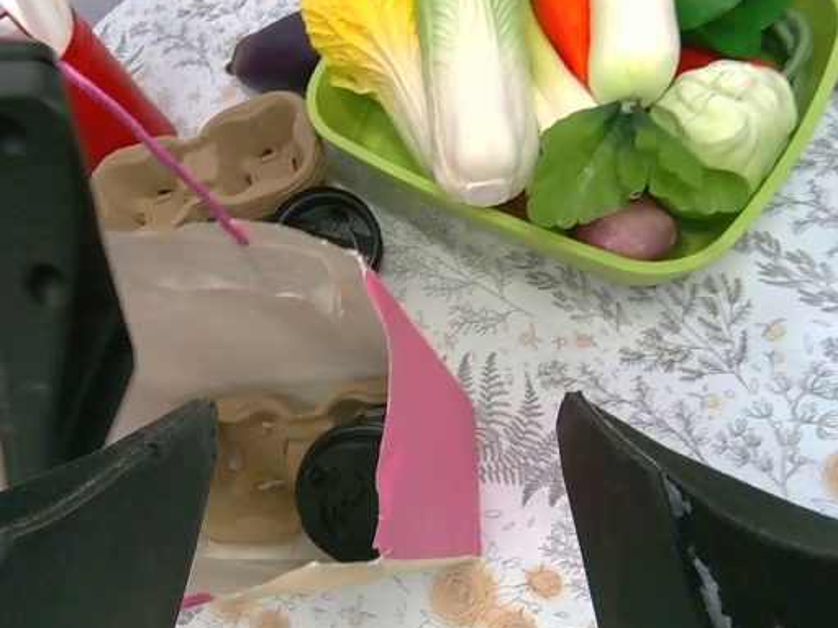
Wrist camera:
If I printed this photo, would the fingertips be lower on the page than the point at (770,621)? no
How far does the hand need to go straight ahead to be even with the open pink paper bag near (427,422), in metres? 0.067 m
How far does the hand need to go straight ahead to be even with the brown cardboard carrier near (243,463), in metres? 0.130 m
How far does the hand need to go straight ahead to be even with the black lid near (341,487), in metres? 0.082 m
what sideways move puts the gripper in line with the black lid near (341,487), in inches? 1.1 in to the left
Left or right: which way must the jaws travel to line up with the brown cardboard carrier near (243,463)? left
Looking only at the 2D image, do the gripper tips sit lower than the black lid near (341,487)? no
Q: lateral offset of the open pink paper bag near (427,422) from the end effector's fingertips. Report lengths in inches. 0.6 in to the right
